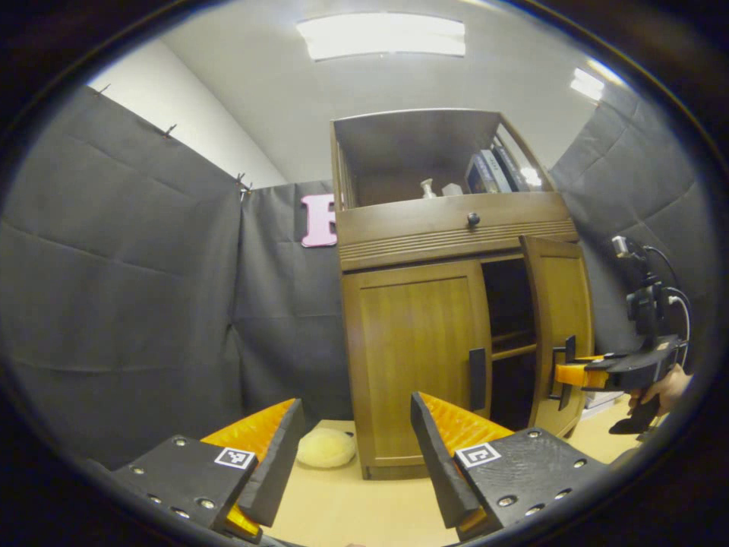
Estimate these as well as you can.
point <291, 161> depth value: 296.5 centimetres.
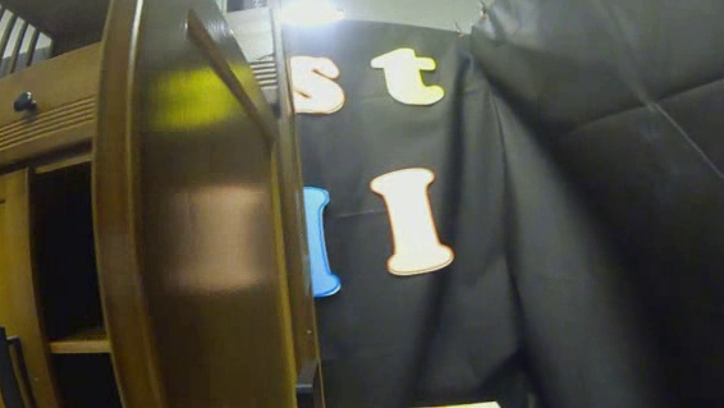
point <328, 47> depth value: 132.7 centimetres.
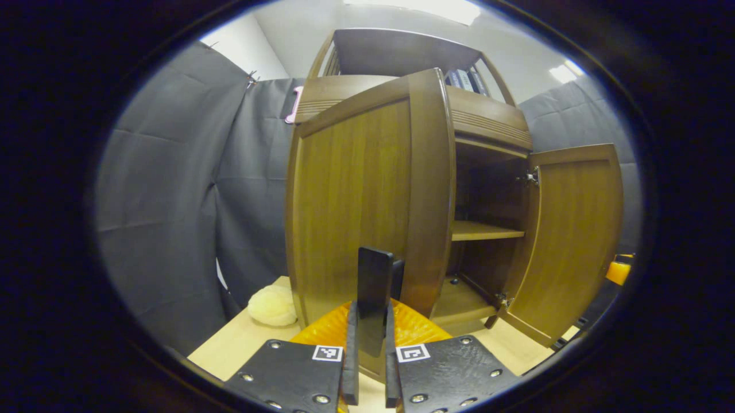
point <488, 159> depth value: 45.3 centimetres.
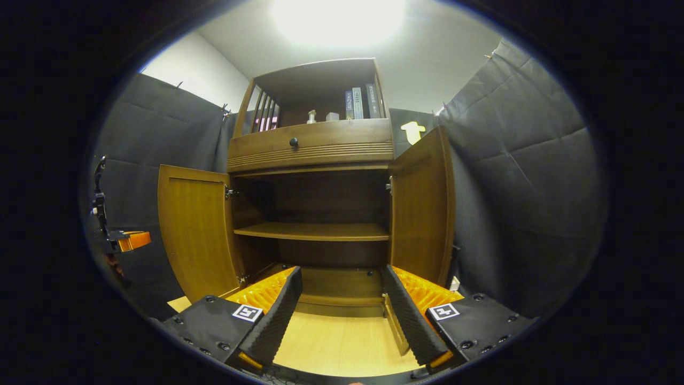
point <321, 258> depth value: 82.9 centimetres.
